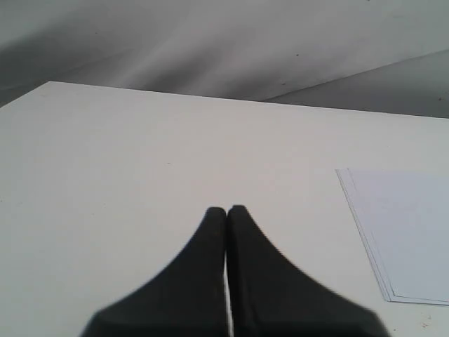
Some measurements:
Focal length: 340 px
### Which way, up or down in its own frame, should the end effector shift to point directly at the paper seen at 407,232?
down

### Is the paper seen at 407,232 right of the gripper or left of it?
right

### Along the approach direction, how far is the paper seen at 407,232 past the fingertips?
around 23.2 centimeters

